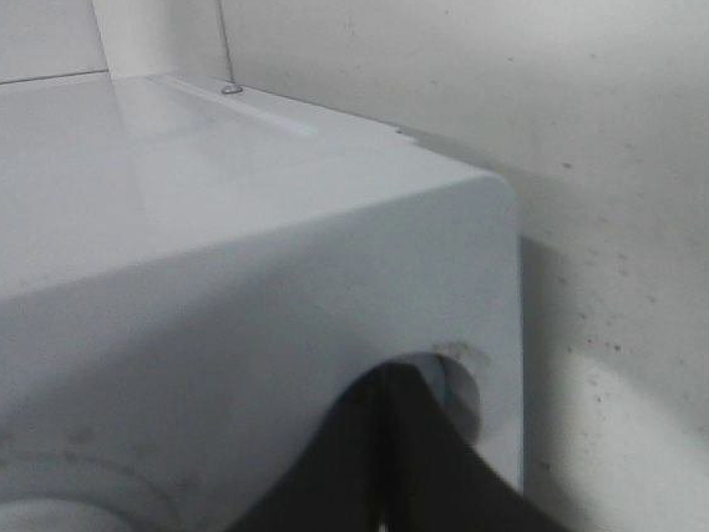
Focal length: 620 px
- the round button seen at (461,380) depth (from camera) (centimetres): 12
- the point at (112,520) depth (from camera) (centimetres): 9
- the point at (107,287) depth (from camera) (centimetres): 8
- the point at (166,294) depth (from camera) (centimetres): 9
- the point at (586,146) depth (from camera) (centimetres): 11
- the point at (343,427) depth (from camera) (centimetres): 9
